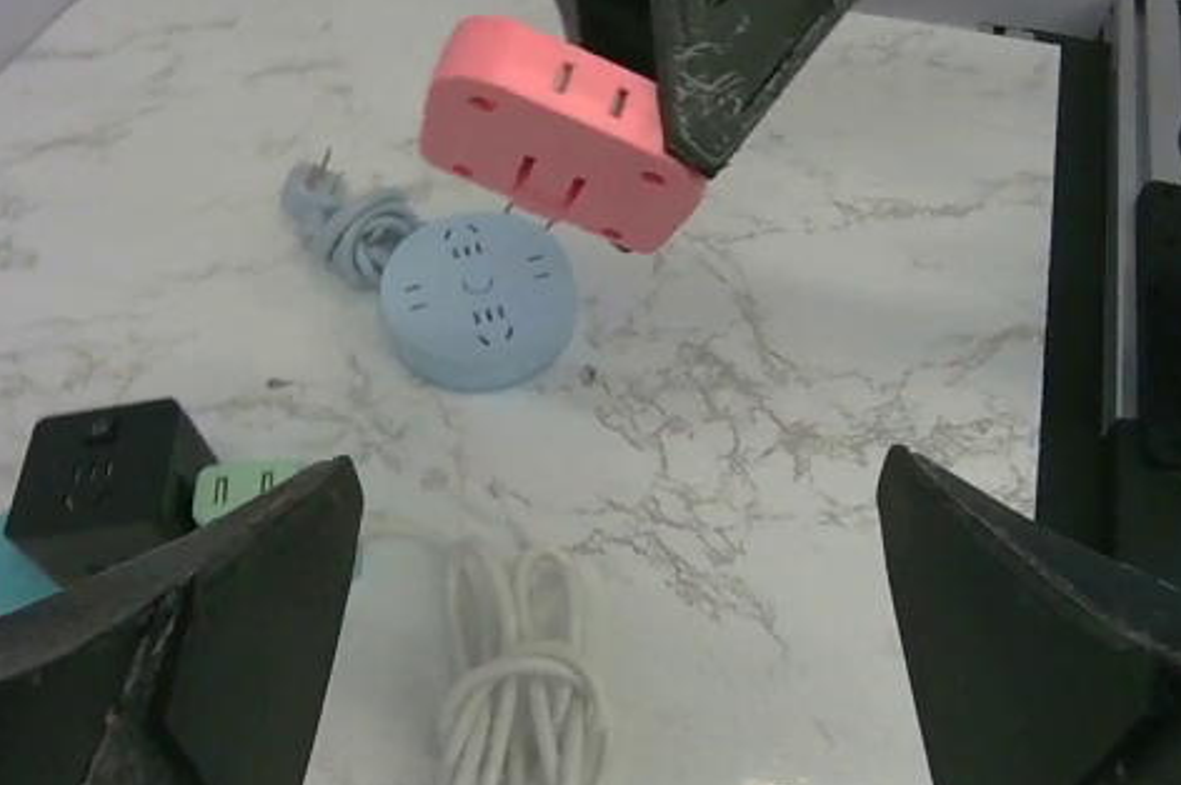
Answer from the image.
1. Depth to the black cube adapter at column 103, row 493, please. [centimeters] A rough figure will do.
37 cm
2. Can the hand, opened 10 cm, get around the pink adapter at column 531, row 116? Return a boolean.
true
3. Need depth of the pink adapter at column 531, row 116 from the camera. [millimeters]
214 mm
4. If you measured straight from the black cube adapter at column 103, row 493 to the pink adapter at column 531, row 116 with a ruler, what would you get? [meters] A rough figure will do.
0.26 m
